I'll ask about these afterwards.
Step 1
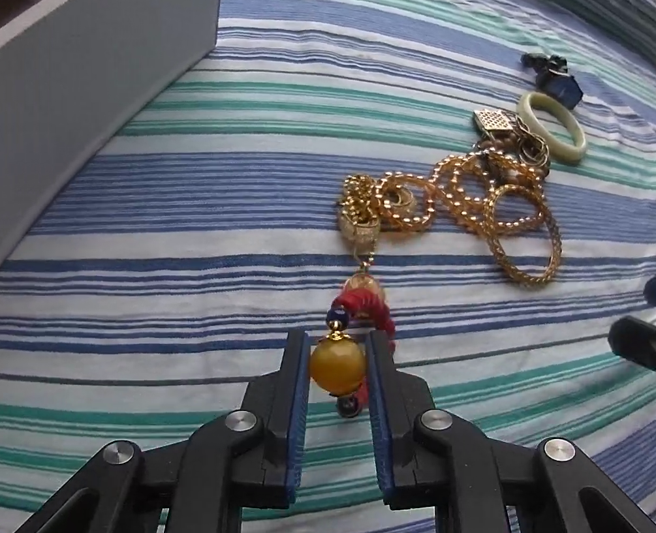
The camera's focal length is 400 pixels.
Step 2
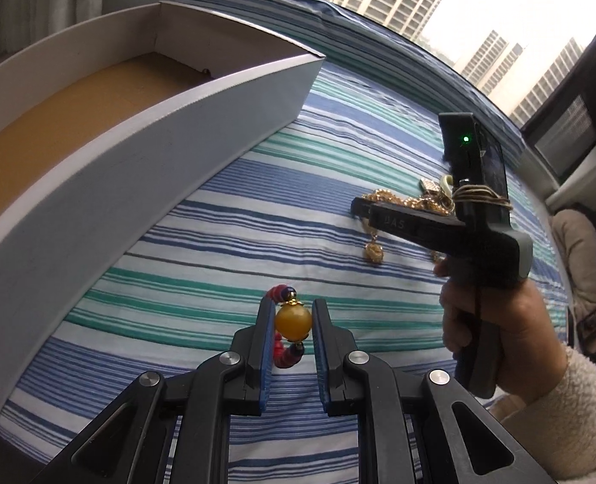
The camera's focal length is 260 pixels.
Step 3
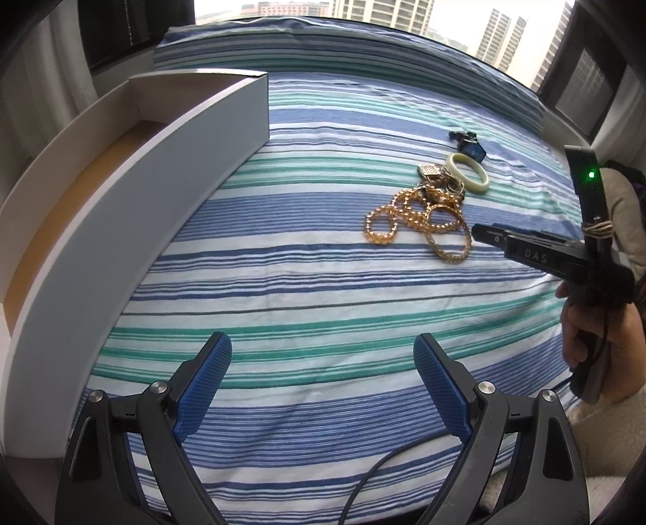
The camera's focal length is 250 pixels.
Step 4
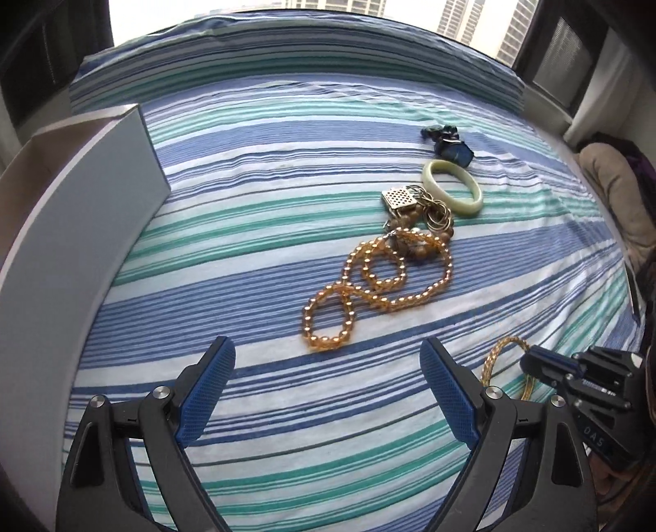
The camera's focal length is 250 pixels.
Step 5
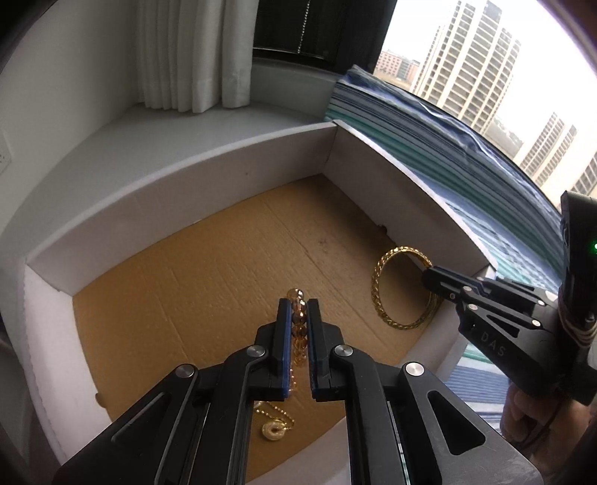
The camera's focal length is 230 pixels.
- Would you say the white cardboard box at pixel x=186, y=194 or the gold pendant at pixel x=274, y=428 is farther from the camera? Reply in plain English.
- The white cardboard box is the farther one.
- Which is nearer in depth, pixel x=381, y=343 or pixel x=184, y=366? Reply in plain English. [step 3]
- Going with pixel x=184, y=366.
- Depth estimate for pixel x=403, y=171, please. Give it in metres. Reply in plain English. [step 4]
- Somewhere near 0.250 m.
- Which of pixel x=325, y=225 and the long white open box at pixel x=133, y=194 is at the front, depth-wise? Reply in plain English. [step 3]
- The long white open box at pixel x=133, y=194 is the nearer one.
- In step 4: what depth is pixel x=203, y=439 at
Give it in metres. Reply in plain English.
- Estimated at 0.119 m.
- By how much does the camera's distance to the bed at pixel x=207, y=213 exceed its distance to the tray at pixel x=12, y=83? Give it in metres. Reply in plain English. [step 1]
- It's 0.087 m farther away.
